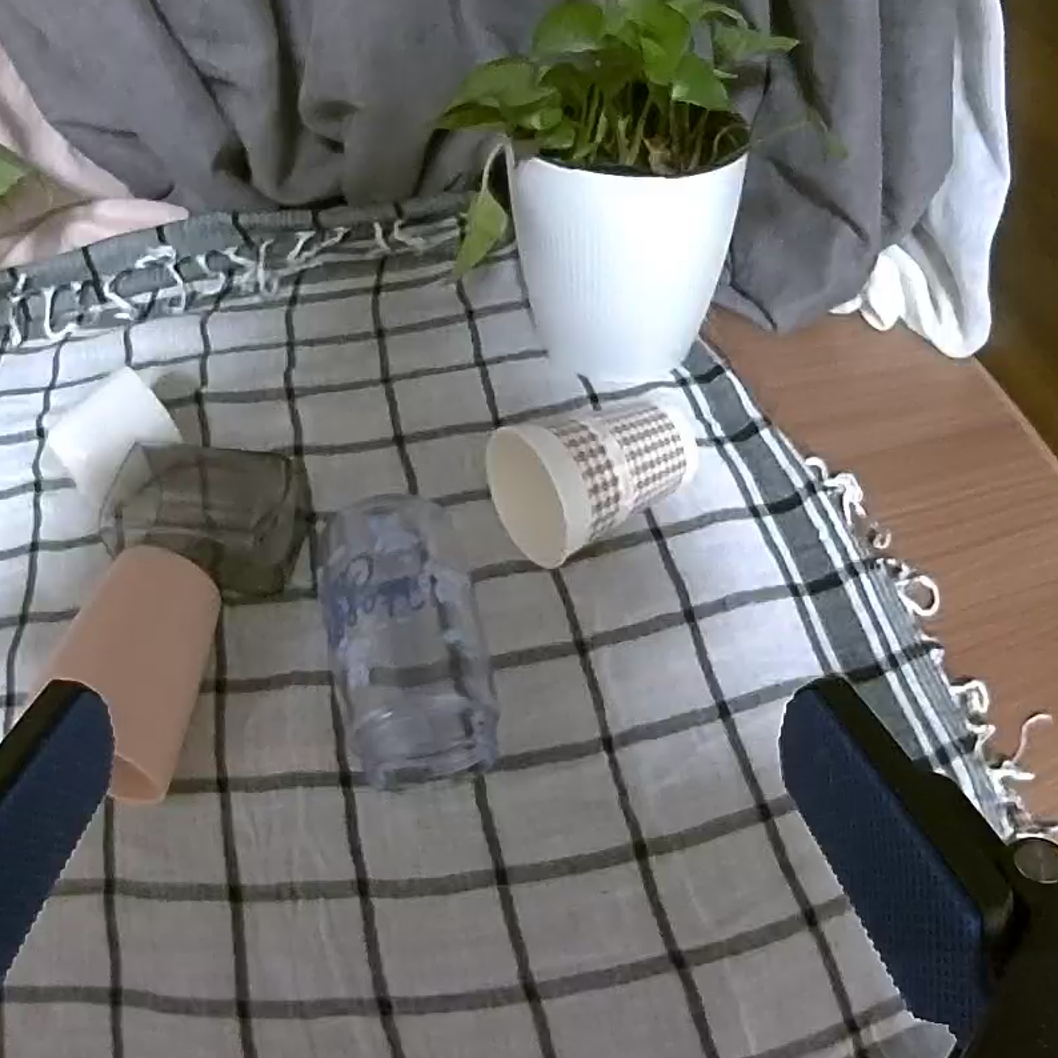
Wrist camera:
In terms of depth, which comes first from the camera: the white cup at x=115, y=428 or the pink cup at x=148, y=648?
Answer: The pink cup is nearer.
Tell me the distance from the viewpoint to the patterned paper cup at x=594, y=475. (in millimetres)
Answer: 384 millimetres or so.
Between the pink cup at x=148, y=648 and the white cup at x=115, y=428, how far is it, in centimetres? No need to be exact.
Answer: Looks like 15 centimetres.
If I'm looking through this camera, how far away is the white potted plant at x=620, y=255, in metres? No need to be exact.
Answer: 0.43 metres or so.
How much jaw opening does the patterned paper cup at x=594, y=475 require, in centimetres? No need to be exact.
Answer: Around 6 centimetres, I'd say.
